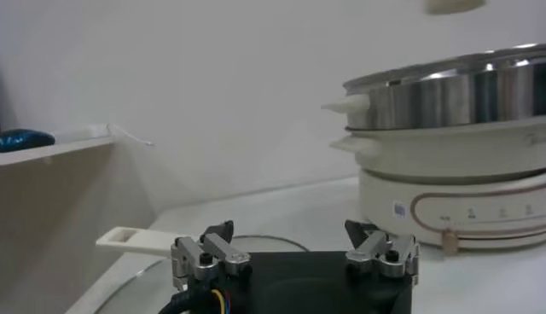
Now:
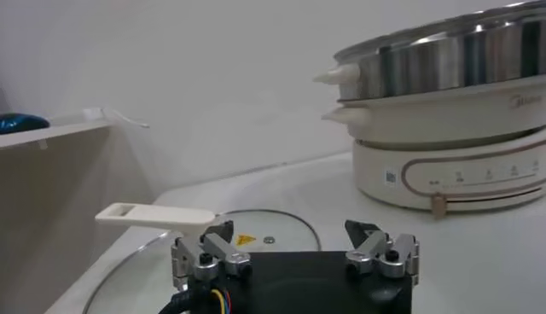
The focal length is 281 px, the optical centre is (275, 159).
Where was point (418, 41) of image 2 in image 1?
[428, 76]
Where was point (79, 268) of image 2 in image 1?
[73, 287]
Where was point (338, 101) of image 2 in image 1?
[346, 128]
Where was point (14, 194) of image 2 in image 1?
[13, 208]
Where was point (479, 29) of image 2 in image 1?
[489, 68]
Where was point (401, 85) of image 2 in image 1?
[411, 119]
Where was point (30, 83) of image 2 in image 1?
[39, 98]
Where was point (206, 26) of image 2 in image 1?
[215, 50]
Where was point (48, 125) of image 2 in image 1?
[54, 141]
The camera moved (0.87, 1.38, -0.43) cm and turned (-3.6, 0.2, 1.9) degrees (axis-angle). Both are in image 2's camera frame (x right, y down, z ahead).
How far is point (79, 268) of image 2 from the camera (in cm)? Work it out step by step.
In image 1: (73, 287)
Lens distortion: small
Without the rotation = (73, 287) rotated by (3.6, -0.2, -1.9) degrees = (81, 273)
Disparity in y = 273 - 268 = 5 px, too small to triangulate
Depth by eye ≈ 82.4 cm
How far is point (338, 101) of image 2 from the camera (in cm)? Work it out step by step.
In image 1: (346, 128)
Lens distortion: small
Without the rotation = (346, 128) rotated by (3.6, -0.2, -1.9) degrees = (344, 108)
Disparity in y = 108 - 101 = 7 px, too small to triangulate
Depth by eye ≈ 44.1 cm
